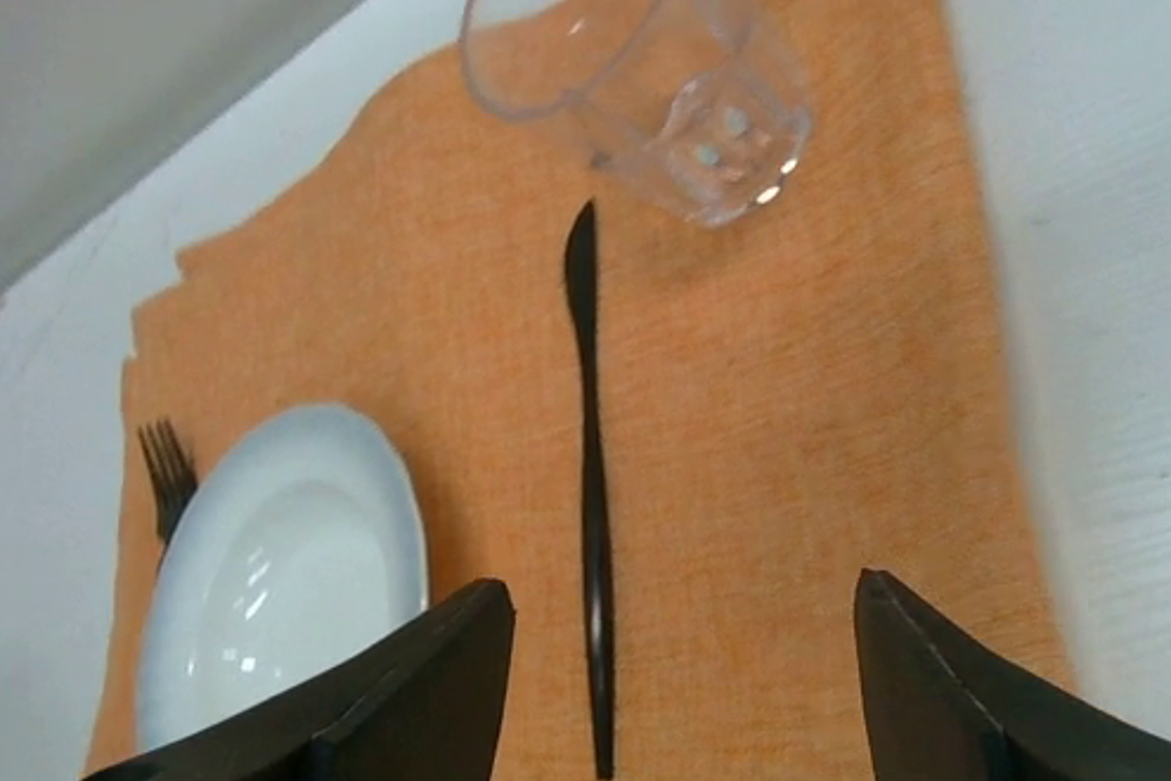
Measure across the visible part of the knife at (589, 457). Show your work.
Actual size ≈ 20.5 cm
Edge pixels: (579, 214), (603, 779)
Size in the image = √((603 - 579)² + (779 - 214)²) = 566 px
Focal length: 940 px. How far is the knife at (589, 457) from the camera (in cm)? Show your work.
Depth = focal length × actual size / size in the image = 940 × 20.5 / 566 = 34.0 cm
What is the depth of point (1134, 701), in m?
0.224
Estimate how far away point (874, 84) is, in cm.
28.8
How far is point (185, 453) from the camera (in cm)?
47.1
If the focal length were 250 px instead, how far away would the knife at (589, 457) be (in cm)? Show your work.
Depth = focal length × actual size / size in the image = 250 × 20.5 / 566 = 9.1 cm
